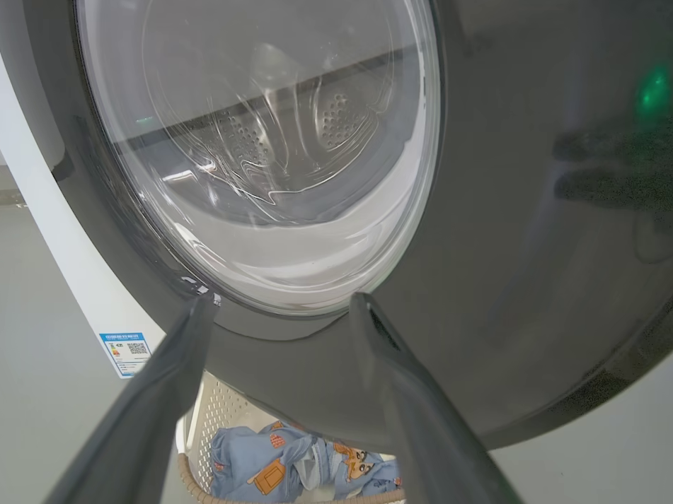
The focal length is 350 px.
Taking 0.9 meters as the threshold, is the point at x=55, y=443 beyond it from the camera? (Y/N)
N
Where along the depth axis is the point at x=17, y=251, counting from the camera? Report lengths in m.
0.846 meters
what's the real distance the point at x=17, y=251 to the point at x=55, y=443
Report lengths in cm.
65.8 centimeters
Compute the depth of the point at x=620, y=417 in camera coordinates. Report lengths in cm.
57.7 centimeters
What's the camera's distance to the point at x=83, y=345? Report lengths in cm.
61.8 centimeters
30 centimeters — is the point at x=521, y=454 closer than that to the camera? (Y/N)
N
